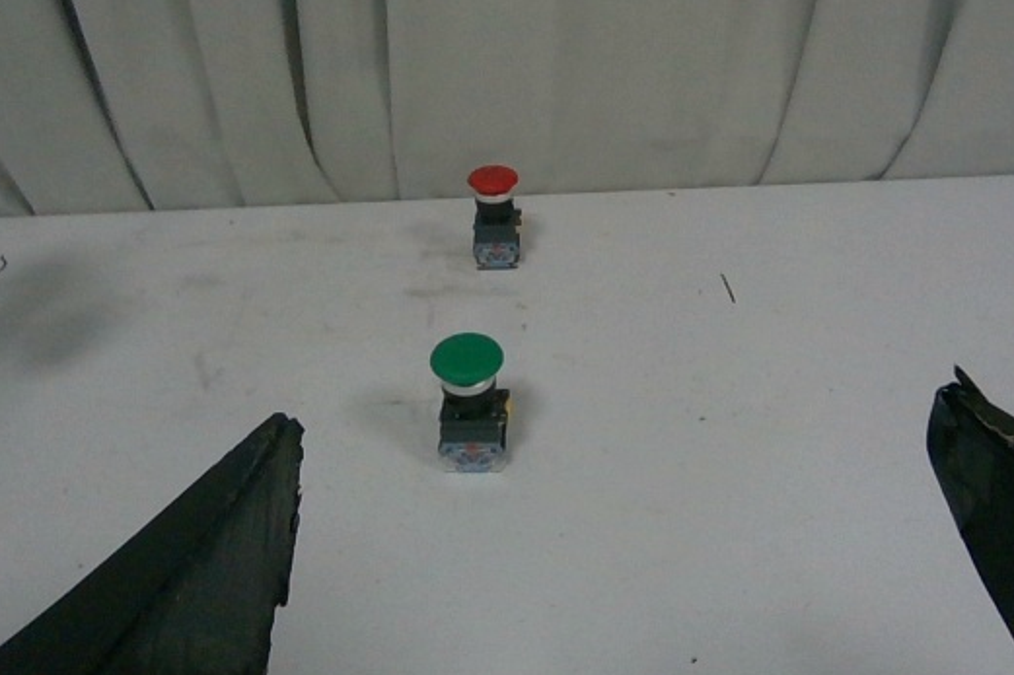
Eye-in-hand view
Suppose the image is mirrored top-to-bottom; is the green button seen at [464, 358] then positioned higher in it than the red button seen at [489, 179]? Answer: yes
Is `depth(the red button seen at [489, 179]) - depth(the green button seen at [464, 358])` negative or positive? Answer: positive
Suppose the image is rotated 180 degrees. Which of the red button seen at [489, 179] or the green button seen at [464, 358] would end up nearer the top edge? Answer: the green button
